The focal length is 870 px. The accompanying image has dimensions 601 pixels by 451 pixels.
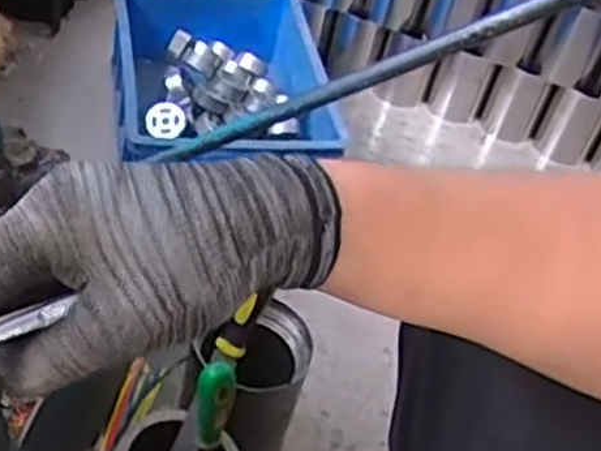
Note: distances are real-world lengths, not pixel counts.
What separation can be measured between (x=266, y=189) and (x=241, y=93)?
90.2cm

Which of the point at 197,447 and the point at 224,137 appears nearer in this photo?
the point at 224,137

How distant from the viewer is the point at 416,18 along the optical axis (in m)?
1.439

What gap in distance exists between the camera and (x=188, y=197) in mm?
339

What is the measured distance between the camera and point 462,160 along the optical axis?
56.03 inches

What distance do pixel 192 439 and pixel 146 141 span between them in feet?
1.426

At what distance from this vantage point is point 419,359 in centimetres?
46.7

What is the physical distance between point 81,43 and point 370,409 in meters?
0.772

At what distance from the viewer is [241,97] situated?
1230 millimetres

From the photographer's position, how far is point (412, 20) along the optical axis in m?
1.442

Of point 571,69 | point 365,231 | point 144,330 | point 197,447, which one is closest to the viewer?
point 144,330

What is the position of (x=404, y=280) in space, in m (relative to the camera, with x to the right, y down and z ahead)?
(0.044, 0.023, 0.380)

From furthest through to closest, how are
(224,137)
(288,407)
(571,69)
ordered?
(571,69) → (288,407) → (224,137)

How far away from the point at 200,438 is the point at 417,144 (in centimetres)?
77.7

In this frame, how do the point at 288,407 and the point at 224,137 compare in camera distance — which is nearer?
the point at 224,137

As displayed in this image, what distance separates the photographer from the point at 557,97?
1387 mm

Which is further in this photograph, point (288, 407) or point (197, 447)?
point (288, 407)

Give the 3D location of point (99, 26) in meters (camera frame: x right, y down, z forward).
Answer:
(-0.370, -0.368, 1.569)

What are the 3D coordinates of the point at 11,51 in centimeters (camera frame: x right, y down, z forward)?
(-47.4, -28.6, 137.9)

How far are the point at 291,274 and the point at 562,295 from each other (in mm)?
121

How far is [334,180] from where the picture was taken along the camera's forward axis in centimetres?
36.7

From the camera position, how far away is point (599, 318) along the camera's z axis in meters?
0.407

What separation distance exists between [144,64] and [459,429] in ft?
3.376
